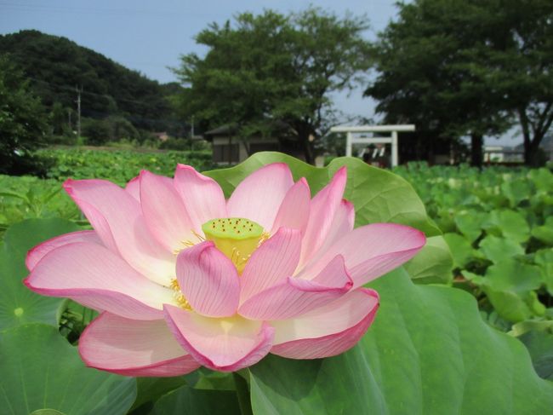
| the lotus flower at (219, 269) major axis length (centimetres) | 23.3 |
